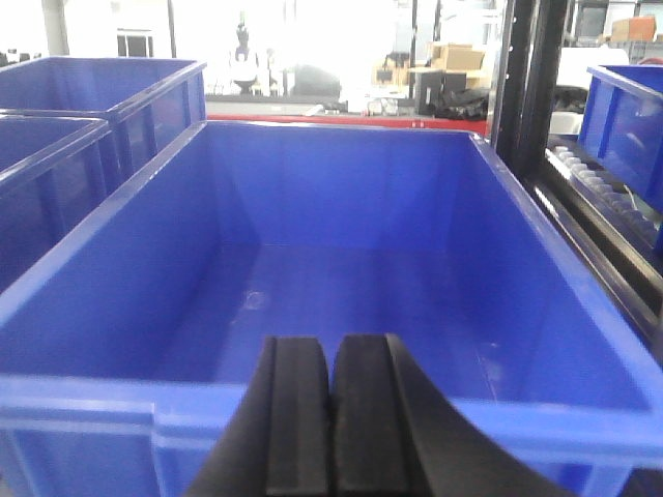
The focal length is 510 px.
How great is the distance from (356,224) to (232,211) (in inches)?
6.60

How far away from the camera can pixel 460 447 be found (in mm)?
74

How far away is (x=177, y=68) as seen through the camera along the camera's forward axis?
104.8 centimetres

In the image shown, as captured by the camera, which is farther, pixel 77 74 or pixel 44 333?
pixel 77 74

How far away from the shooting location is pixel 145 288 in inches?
17.99

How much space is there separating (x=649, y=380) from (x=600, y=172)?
0.852 meters

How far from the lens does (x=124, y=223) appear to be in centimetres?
41.8

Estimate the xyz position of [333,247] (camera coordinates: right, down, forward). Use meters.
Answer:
(0.003, 0.022, 0.700)

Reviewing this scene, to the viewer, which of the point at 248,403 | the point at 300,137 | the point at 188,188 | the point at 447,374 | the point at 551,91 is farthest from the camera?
the point at 551,91

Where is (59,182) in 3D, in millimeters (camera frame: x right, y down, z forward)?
(-290, -52, 553)

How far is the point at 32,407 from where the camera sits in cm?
23.8

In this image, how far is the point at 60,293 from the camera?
331 millimetres

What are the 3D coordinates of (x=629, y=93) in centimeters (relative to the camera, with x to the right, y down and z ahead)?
(53.4, -24.8, 92.7)

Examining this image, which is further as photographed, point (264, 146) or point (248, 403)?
point (264, 146)

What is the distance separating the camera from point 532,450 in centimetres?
22.9

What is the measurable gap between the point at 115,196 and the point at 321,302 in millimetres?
256

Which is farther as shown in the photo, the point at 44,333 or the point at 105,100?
the point at 105,100

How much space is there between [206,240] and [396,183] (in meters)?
0.253

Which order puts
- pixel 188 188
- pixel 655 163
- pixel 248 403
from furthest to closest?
pixel 655 163 > pixel 188 188 > pixel 248 403

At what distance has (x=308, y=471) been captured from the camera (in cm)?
7.3

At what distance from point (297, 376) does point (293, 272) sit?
0.546 m

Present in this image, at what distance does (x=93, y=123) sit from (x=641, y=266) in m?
0.726

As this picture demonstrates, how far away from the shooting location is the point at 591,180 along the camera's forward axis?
0.963 m
